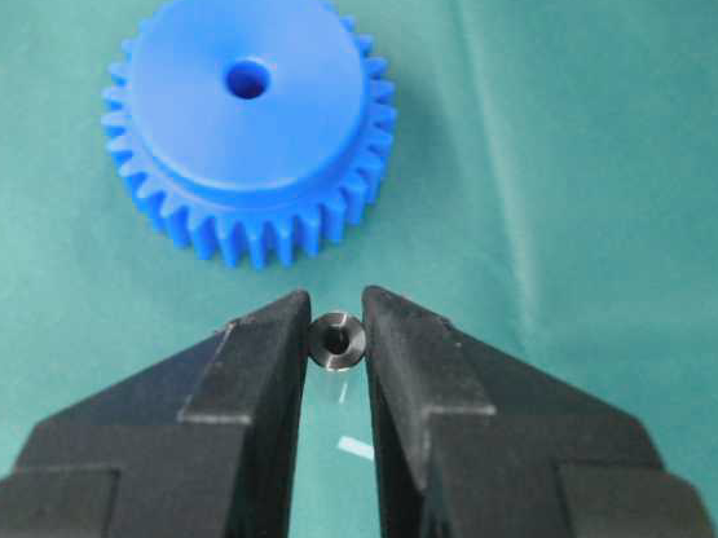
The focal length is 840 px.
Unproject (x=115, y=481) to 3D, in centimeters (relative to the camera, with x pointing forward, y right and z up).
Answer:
(7.7, -2.2, -2.0)

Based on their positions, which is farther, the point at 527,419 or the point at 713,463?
the point at 713,463

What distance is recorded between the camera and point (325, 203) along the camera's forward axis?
196 millimetres

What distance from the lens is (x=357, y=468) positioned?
0.690 ft

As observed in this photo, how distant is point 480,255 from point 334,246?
0.039 m

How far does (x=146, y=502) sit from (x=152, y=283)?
0.497ft

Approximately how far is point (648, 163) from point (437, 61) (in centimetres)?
6.5

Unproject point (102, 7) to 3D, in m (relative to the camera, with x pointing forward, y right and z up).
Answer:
(0.241, -0.074, 0.076)

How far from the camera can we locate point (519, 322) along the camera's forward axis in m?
0.222

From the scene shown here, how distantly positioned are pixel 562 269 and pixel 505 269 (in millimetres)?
15

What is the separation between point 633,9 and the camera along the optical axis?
248mm

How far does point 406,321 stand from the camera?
0.402 ft

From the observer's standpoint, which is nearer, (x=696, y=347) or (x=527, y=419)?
(x=527, y=419)

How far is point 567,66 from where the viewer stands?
0.244 m

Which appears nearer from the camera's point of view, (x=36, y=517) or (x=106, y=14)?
(x=36, y=517)

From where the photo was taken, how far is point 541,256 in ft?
0.746

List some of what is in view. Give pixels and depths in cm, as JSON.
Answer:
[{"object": "shaft", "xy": [339, 339], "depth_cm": 16.1}]

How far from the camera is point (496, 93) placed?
240 millimetres
